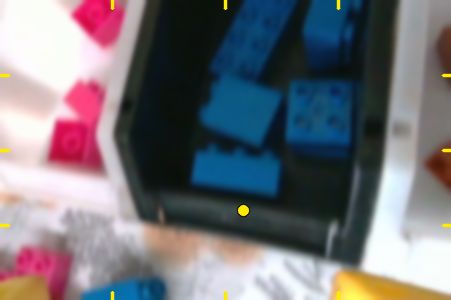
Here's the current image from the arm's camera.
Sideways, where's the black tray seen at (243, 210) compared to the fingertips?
right 29 millimeters
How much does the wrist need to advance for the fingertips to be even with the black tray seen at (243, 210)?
about 95 millimeters
